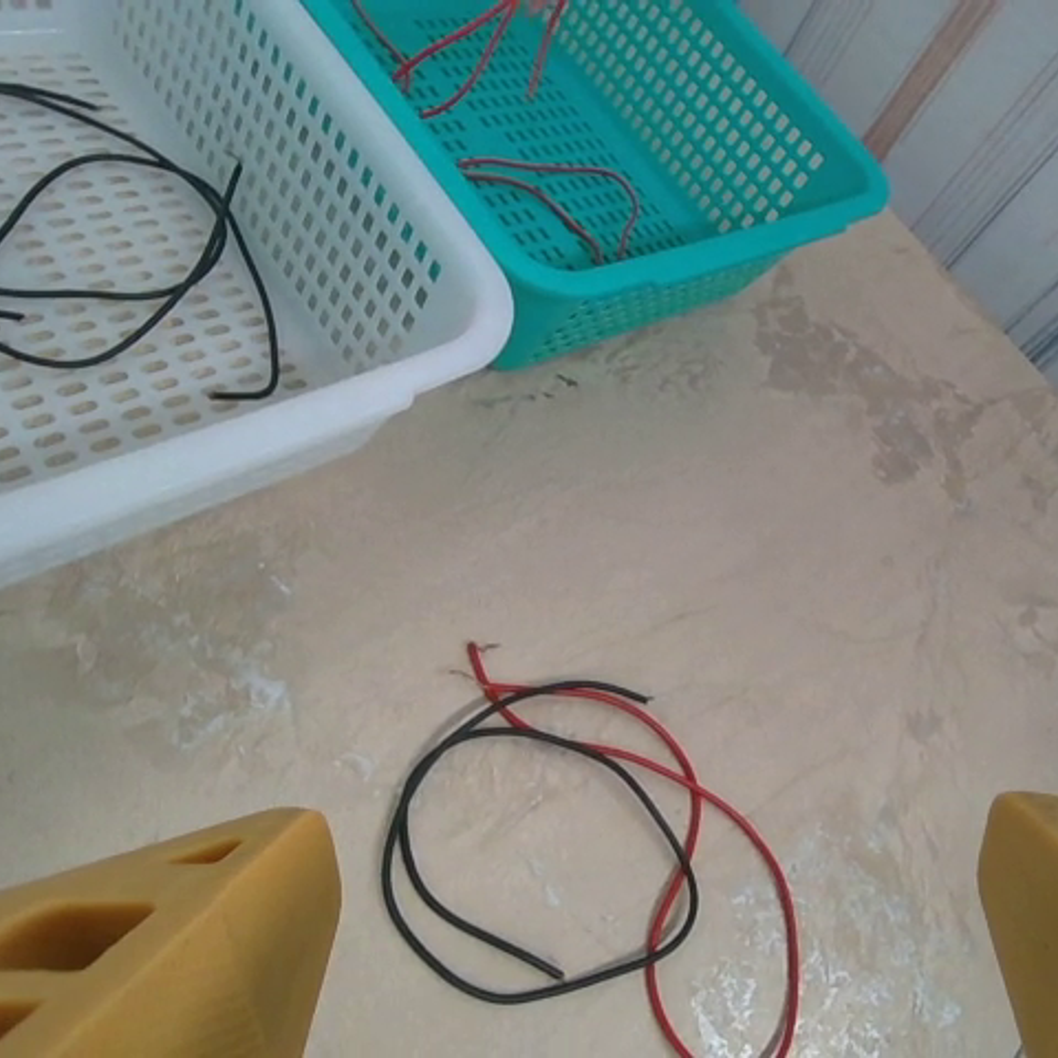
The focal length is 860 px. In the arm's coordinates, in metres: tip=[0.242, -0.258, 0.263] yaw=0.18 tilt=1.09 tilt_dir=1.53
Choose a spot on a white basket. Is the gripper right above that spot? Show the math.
White basket: pixel (391, 230)
Where the gripper would land: (356, 1008)
Gap right in the picture ≈ -0.047 m (measured parallel to the ground, though from here the point appears right of the landing spot)
Gap up in the picture ≈ 0.265 m
Picture right, in the arm's axes = (cos(yaw), sin(yaw)) = (cos(0.18), sin(0.18)) = (0.984, 0.179)
Picture up, in the arm's axes = (-sin(yaw), cos(yaw)) = (-0.179, 0.984)
Move = gap right × picture right + gap up × picture up = -0.047 × (0.984, 0.179) + 0.265 × (-0.179, 0.984) = (-0.094, 0.252) m
Target = tip + move = (0.242, -0.258) + (-0.094, 0.252) = (0.148, -0.006) m
Distance to move = √((-0.094)² + 0.252²) = 0.269 m
Lined up (within 0.02 m)? 0.269 ≥ 0.02, so no
